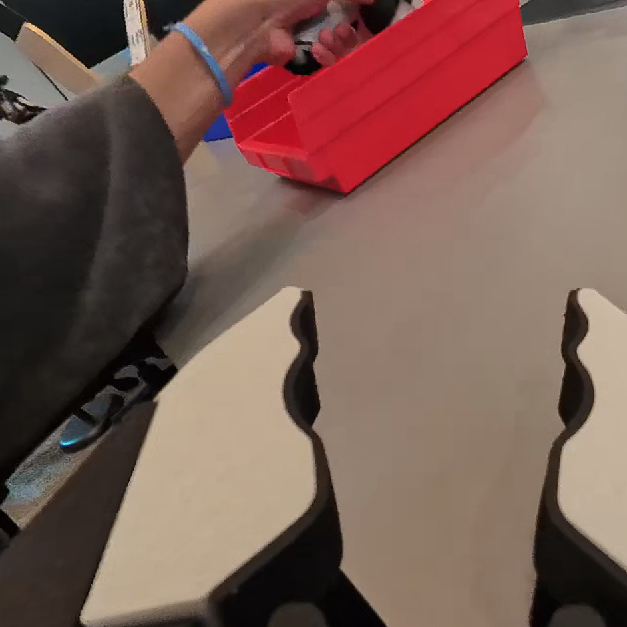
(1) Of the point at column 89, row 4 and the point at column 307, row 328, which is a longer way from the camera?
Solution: the point at column 89, row 4
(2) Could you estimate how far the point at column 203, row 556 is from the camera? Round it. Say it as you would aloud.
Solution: three inches
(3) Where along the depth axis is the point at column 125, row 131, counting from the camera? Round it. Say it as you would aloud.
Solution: eighteen inches
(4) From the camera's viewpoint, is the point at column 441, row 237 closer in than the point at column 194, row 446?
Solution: no
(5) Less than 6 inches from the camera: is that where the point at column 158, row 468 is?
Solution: yes
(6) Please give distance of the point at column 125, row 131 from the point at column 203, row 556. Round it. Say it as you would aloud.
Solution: seventeen inches
